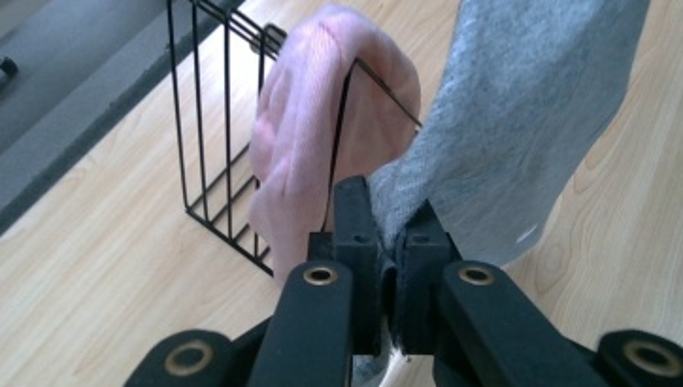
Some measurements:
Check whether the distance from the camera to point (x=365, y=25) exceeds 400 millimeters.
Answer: No
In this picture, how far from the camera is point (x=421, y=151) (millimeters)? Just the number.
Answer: 93
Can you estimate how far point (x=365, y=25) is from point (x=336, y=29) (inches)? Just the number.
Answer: 0.7
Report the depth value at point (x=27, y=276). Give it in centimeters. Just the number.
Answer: 38.2
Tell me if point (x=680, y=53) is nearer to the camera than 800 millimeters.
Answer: Yes
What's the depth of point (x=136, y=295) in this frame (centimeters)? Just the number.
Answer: 35.6
